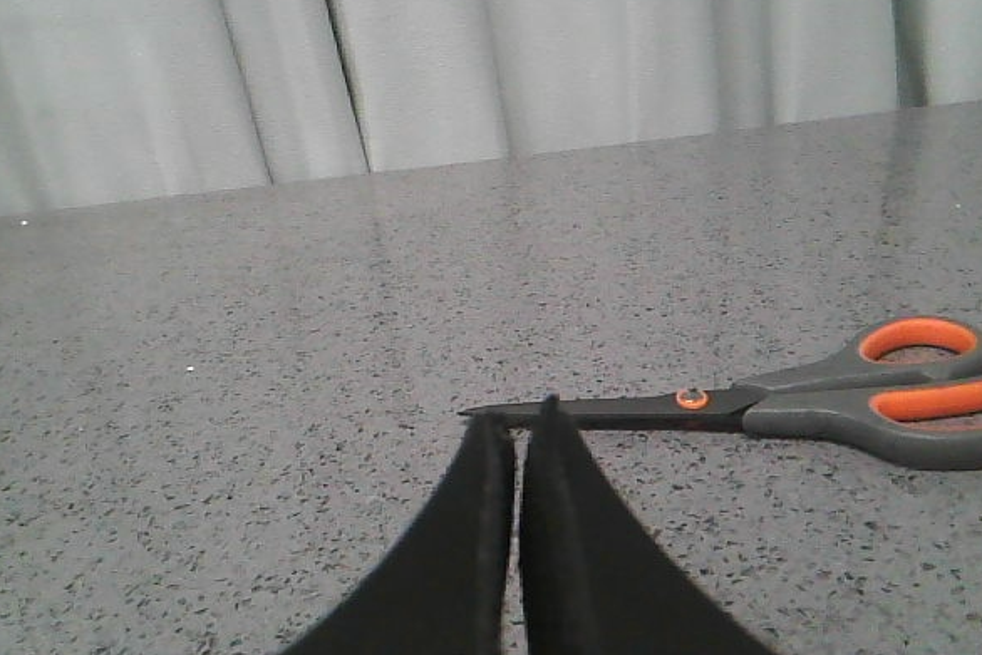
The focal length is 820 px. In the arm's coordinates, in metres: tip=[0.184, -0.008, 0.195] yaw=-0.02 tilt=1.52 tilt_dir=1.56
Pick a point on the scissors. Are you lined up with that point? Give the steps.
Scissors: pixel (867, 402)
Where the gripper would land if lowered vertically: below the picture
Gap right in the picture: about 0.105 m
Gap up in the picture: about 0.128 m
Picture right, in the arm's axes = (cos(yaw), sin(yaw)) = (cos(-0.02), sin(-0.02)) = (1.000, -0.020)
Picture up, in the arm's axes = (-sin(yaw), cos(yaw)) = (0.020, 1.000)
Move = gap right * picture right + gap up * picture up = 0.105 * (1.000, -0.020) + 0.128 * (0.020, 1.000) = (0.108, 0.126) m
Target = tip + move = (0.184, -0.008) + (0.108, 0.126) = (0.292, 0.118) m
Distance to move = sqrt(0.108^2 + 0.126^2) = 0.166 m
Lined up (within 0.02 m)? 0.166 >= 0.02, so no
